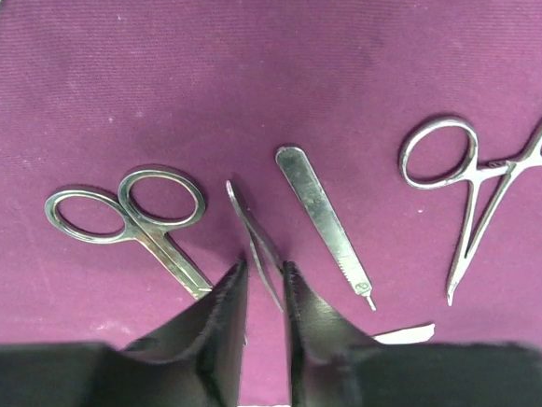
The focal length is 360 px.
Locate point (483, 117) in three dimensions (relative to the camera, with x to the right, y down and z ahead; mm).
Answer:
(61, -25, 101)

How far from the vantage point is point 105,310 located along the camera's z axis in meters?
0.174

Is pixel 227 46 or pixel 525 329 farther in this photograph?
pixel 525 329

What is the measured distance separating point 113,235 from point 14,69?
0.064 metres

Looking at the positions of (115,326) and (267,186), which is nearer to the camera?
(267,186)

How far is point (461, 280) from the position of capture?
177mm

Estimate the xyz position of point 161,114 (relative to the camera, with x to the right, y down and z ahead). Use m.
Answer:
(-0.028, -0.023, 0.095)

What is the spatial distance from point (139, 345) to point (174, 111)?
0.185 feet

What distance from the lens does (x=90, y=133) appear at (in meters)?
0.098

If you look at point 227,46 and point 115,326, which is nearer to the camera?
point 227,46

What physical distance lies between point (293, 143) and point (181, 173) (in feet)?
0.115

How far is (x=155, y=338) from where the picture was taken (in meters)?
0.075

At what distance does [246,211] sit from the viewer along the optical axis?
0.409 ft

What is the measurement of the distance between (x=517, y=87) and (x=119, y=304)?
0.175 m

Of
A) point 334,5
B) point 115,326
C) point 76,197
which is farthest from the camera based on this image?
point 115,326

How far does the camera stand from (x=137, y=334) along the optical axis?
0.197 m

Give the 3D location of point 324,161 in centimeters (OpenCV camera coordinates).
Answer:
(1.6, -1.3, 11.0)

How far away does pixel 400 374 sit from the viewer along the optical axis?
31 mm

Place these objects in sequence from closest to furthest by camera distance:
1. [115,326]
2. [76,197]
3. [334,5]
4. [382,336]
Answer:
1. [334,5]
2. [76,197]
3. [115,326]
4. [382,336]

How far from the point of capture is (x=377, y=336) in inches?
8.82

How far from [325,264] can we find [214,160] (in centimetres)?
7.4

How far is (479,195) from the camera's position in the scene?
0.127 metres

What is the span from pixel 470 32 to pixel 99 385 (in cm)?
9.7
